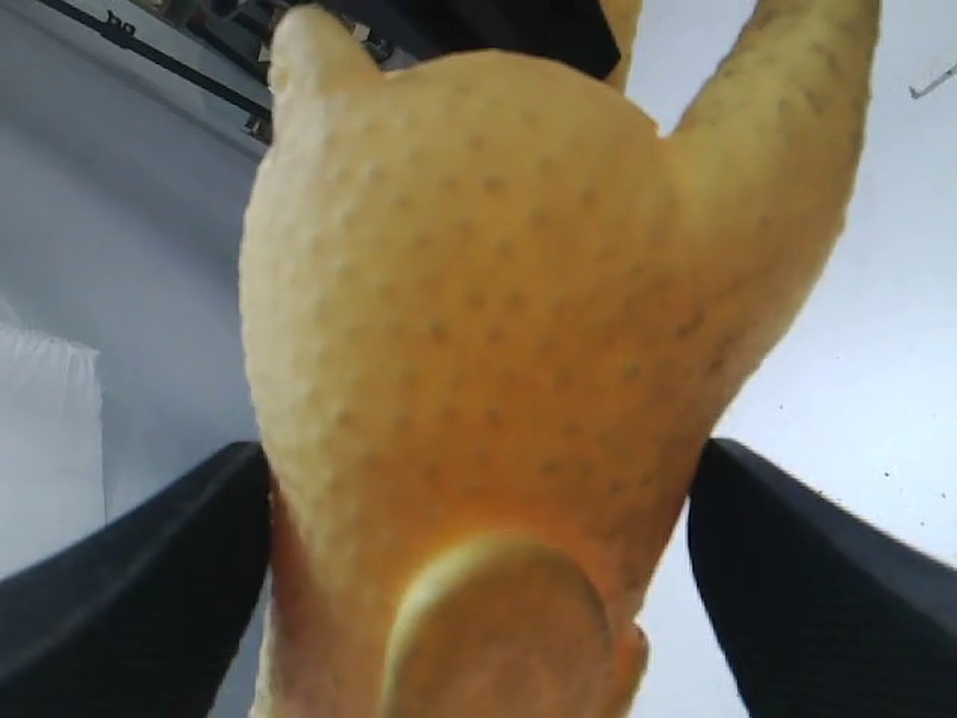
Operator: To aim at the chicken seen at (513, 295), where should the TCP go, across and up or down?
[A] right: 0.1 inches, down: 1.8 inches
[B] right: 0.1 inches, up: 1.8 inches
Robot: B
